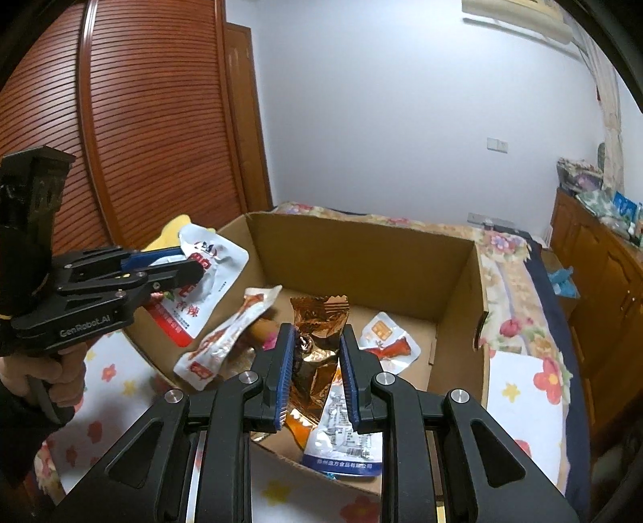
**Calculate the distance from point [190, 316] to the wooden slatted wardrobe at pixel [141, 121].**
90.1 centimeters

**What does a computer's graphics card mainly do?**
renders images for display

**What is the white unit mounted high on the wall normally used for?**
cooling or heating the room

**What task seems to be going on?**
moving packaged snacks with grippers

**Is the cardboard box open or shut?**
The cardboard box is open at the top.

